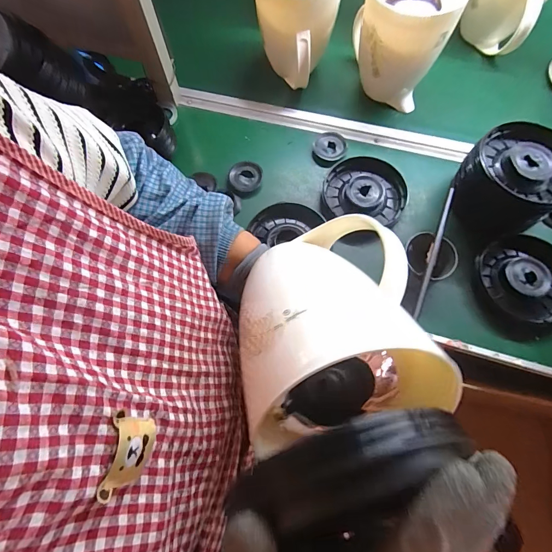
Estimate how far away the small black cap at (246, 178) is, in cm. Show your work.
Opposite edges: (244, 161), (244, 196)
Physical span ≈ 6.4 cm
Span in the image = 196 − 161 = 35 px
Focal length ≈ 340 px
Depth = focal length × physical span / span in the image = 340 × 6.4 / 35 = 62.2 cm
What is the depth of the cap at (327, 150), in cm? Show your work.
Opposite edges: (329, 132), (329, 168)
Physical span ≈ 6.5 cm
Span in the image = 168 − 132 = 36 px
Depth = focal length × physical span / span in the image = 340 × 6.5 / 36 = 61.4 cm
